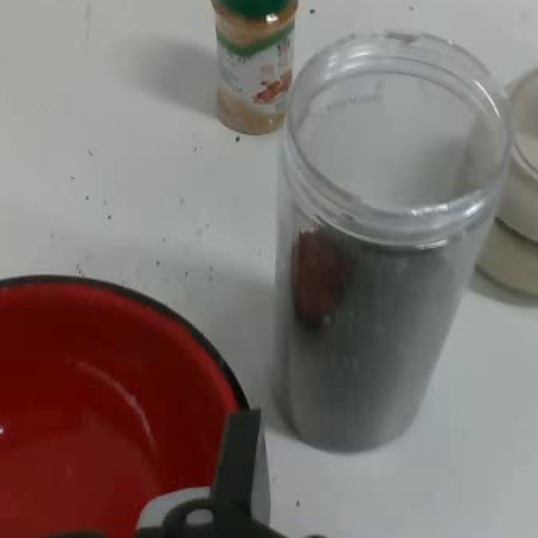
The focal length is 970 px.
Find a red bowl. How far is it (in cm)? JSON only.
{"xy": [24, 408], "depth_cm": 38.3}
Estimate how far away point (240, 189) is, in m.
0.459
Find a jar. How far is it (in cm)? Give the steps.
Pixel: (397, 132)
Opposite edges: (278, 221), (474, 261)
Size in the image = √((474 − 278)² + (261 − 221)²) = 200 px
Actual size ≈ 5.9 cm
Distance from the camera = focal length × actual size / size in the image = 970 × 5.9 / 200 = 28.6 cm
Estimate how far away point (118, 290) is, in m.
0.362
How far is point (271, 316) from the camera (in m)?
0.429
